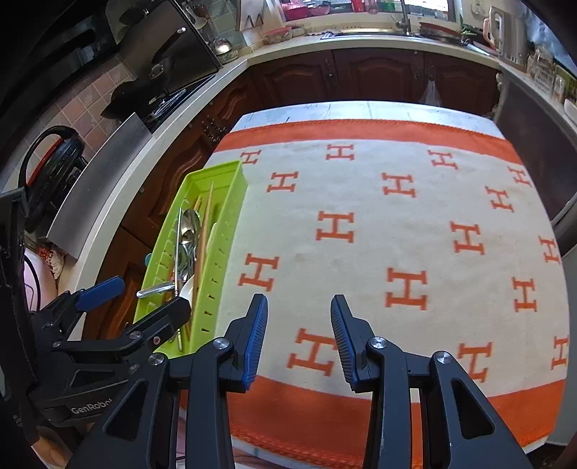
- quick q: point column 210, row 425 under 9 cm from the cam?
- Yes
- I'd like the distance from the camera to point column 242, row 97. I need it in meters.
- 0.711 m
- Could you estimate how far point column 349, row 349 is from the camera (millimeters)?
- 78 mm
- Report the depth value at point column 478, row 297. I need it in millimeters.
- 183 mm
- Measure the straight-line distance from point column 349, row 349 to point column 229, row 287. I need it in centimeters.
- 22.0 cm
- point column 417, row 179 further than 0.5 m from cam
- No
